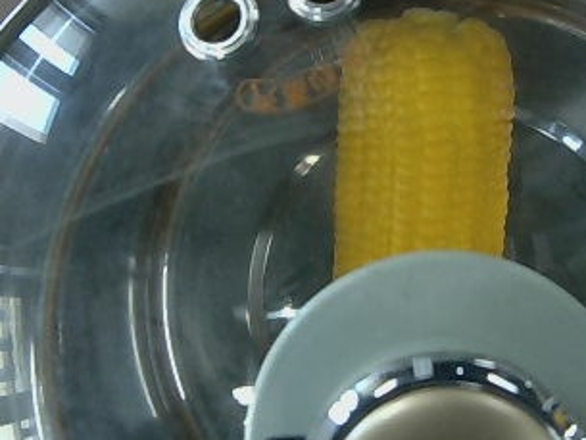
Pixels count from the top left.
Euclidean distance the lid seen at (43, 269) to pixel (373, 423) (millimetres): 120
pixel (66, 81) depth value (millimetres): 213
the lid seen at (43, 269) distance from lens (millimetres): 230
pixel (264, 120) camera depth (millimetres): 258
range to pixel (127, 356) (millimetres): 257
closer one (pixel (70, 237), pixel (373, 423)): pixel (373, 423)
